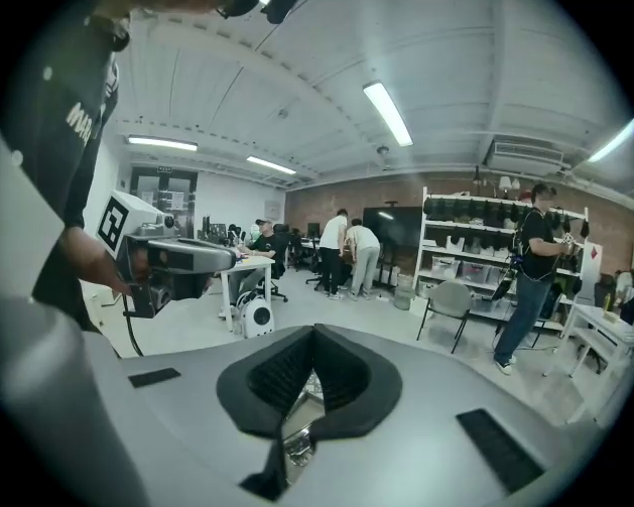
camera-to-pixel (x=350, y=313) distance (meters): 2.12
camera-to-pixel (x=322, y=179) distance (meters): 4.22
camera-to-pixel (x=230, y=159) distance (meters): 3.10
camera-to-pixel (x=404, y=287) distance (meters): 2.38
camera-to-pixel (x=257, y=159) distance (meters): 2.63
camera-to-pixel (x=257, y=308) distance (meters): 1.41
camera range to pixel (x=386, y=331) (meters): 1.72
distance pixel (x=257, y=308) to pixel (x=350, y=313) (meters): 1.33
